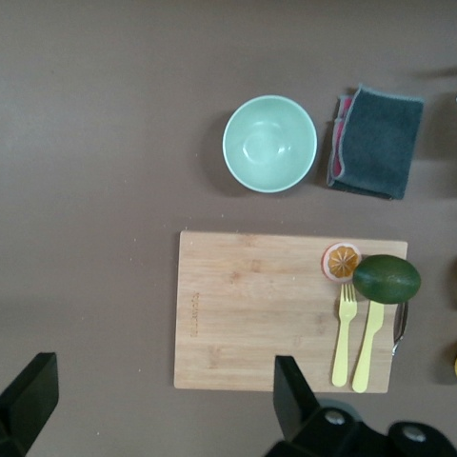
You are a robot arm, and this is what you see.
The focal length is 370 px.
Q: Looking down from my wrist, is the tan board @ (258,300) off to my left? (Y/N)
A: N
Q: Say whether the dark green fruit @ (385,278) is left of the gripper. (Y/N)
A: N
Q: Is the orange slice @ (342,256) located on the left relative to the gripper in this image? (Y/N)
A: N
Q: Advance the TCP 20 cm along its approach direction: would it remain short of the tan board @ (258,300)? (Y/N)
A: Y
